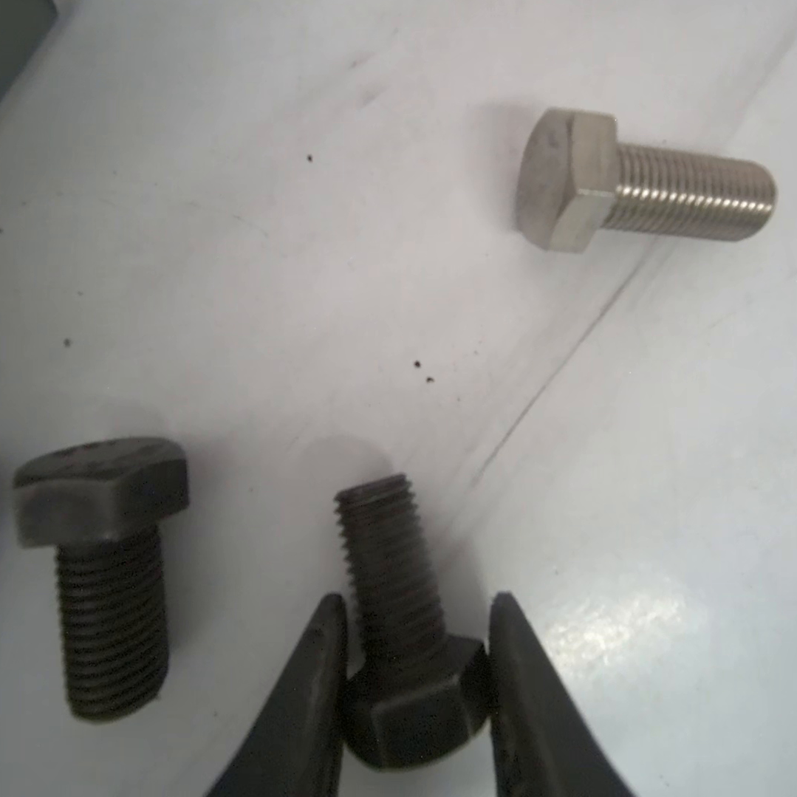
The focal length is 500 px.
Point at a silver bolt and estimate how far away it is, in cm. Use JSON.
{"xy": [597, 182], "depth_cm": 8.7}
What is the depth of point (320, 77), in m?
0.11
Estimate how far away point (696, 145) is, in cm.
11.4
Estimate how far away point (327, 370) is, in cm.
10.2
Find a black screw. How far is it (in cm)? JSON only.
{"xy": [419, 691], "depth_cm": 7.9}
